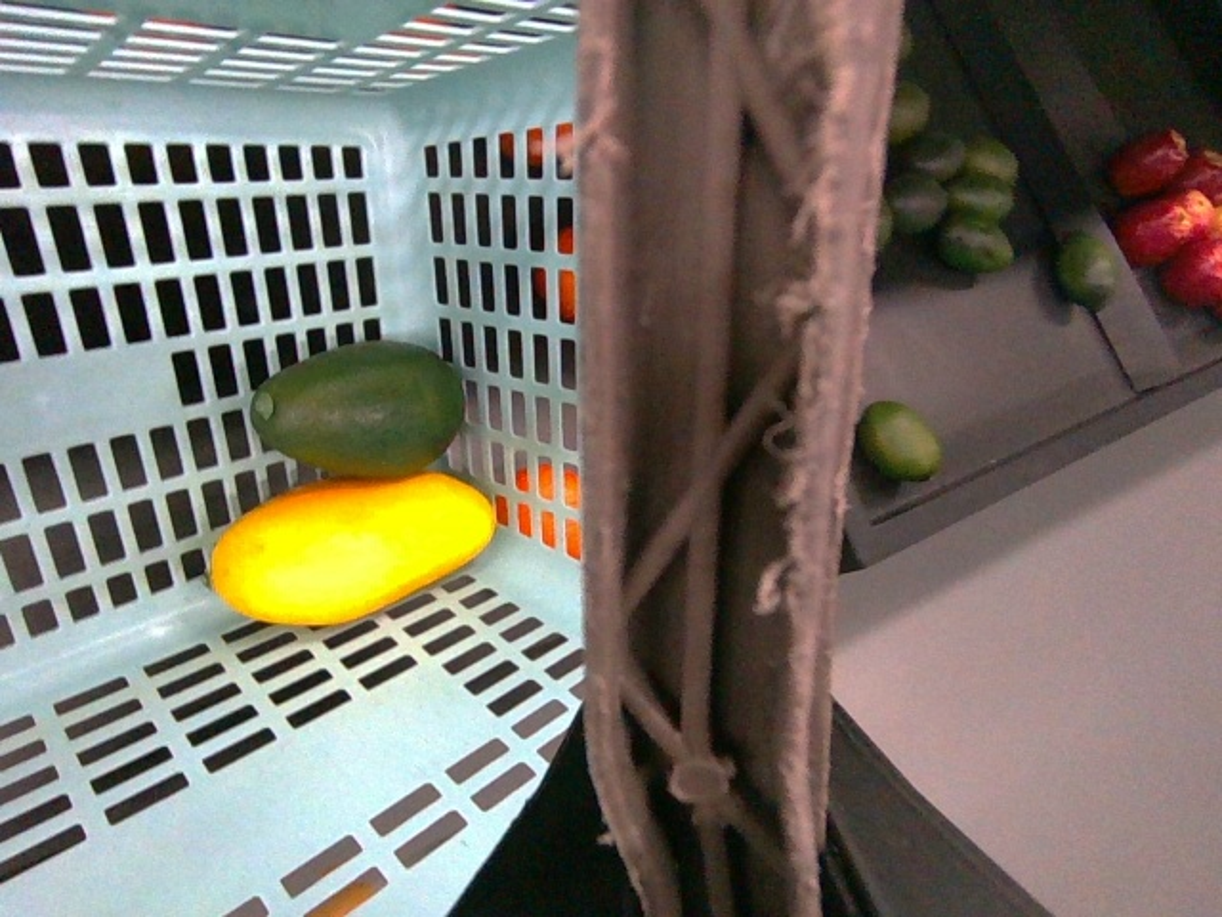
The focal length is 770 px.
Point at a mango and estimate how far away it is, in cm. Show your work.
Position in the image: (348, 545)
Edge pixels: (208, 567), (492, 535)
Size in the image = √((492 − 208)² + (567 − 535)²) = 286 px
Physical size ≈ 11.2 cm
Distance = focal length × physical size / size in the image = 770 × 11.2 / 286 = 30.2 cm
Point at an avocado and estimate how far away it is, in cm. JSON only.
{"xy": [359, 405], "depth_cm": 29.4}
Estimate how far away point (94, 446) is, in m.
0.281
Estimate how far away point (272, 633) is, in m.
0.302
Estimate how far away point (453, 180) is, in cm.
30.6
